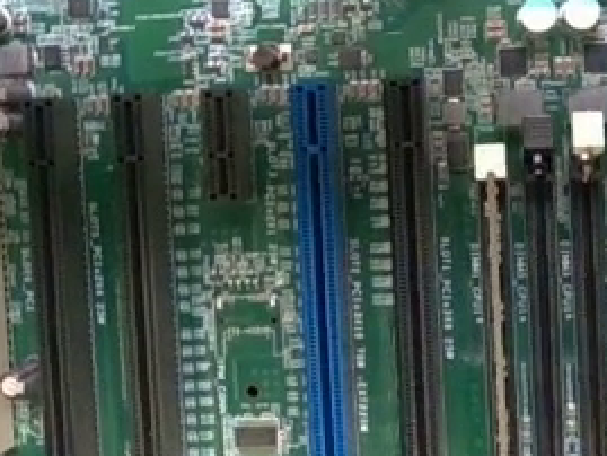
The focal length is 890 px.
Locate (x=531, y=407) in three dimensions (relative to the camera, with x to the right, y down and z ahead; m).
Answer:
(0.052, 0.041, 0.198)

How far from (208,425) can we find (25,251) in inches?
2.35

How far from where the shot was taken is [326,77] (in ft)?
0.67

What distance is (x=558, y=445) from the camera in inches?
7.73

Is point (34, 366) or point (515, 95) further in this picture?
point (34, 366)

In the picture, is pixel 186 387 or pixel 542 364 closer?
pixel 542 364

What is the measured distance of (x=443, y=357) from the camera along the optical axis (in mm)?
203

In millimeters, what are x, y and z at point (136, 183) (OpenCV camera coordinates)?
(-36, -10, 207)

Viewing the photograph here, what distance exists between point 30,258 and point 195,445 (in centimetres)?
5.8

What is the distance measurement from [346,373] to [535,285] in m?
0.05

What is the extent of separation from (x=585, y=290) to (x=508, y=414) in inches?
1.32

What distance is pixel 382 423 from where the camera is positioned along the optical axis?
0.21m

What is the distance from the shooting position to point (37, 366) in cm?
22.0

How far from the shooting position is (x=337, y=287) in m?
0.20

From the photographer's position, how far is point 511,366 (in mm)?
198

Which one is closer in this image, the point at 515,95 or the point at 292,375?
the point at 515,95

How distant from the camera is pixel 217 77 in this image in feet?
0.69
